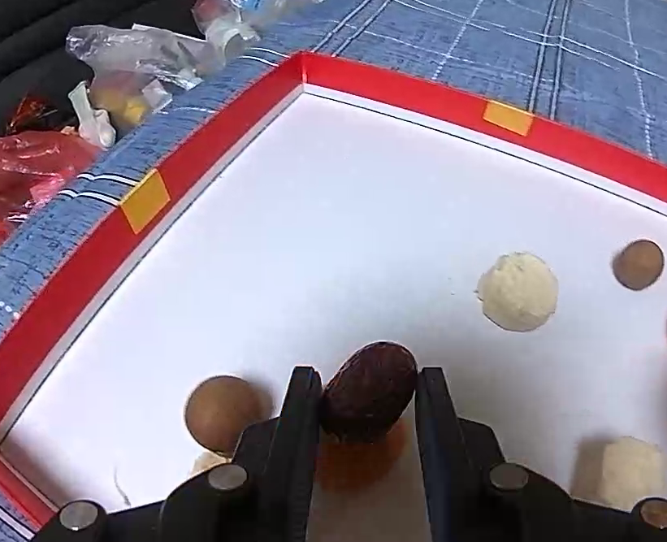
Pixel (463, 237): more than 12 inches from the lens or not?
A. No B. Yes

A.

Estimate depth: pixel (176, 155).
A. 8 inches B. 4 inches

A.

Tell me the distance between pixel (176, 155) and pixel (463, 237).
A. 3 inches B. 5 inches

B.

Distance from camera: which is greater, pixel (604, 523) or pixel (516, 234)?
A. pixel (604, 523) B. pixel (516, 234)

B.

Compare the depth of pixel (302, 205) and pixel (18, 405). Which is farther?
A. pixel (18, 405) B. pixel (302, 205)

B.

